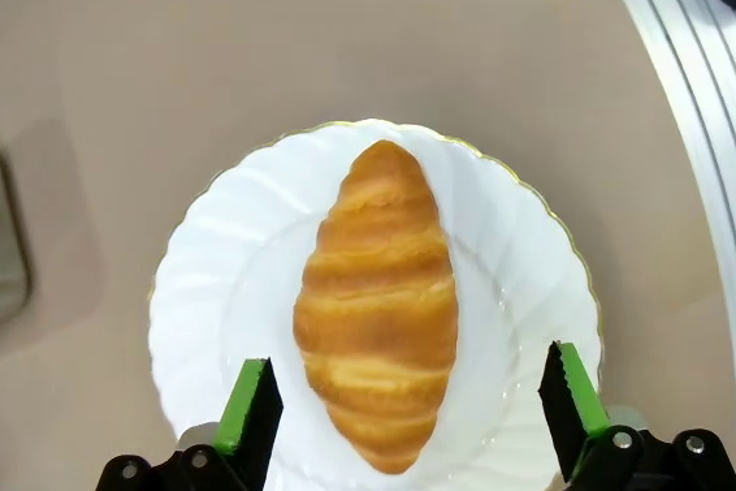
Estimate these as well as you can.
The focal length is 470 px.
To pick up the bread, how wide is it across? Answer in a sentence.
I'd estimate 0.063 meters.
From the camera, how far is the white plate? Tell me briefly.
0.198 meters from the camera.
I'd like the distance from the camera to the bread. Tell me briefly.
Approximately 0.171 meters.
length the bread please
Tell me briefly.
Looks like 0.121 meters.
